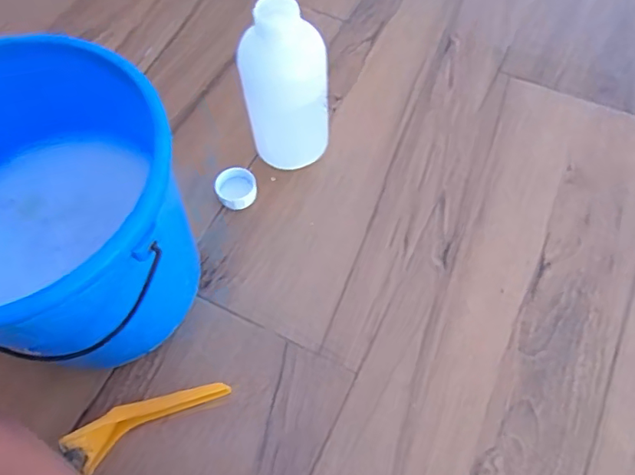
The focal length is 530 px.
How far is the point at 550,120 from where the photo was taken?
2.317 feet

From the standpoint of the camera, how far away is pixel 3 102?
20.03 inches

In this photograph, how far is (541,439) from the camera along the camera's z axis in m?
0.54

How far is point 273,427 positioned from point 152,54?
574 mm

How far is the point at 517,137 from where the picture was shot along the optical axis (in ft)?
2.29

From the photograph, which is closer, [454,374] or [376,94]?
[454,374]

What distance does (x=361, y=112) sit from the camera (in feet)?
2.40

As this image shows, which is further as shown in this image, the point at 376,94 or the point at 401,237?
the point at 376,94

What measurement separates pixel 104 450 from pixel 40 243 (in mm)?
220

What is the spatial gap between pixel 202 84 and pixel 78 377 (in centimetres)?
42.4

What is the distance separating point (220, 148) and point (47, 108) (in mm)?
233

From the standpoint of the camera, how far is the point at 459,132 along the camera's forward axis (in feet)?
2.31

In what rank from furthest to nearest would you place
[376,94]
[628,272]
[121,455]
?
1. [376,94]
2. [628,272]
3. [121,455]

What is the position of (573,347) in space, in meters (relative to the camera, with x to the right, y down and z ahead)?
(0.278, 0.119, 0.574)

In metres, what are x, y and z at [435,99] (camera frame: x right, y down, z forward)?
(0.162, -0.191, 0.728)

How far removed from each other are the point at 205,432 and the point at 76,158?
32.0 cm

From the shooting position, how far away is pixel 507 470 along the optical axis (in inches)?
20.65

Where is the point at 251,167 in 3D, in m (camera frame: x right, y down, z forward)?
(-0.086, -0.091, 0.686)

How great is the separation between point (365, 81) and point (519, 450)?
0.51 m

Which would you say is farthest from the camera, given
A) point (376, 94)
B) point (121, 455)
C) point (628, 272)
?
point (376, 94)

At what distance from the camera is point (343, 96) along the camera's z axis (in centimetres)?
74.4

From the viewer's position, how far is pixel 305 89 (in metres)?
0.57
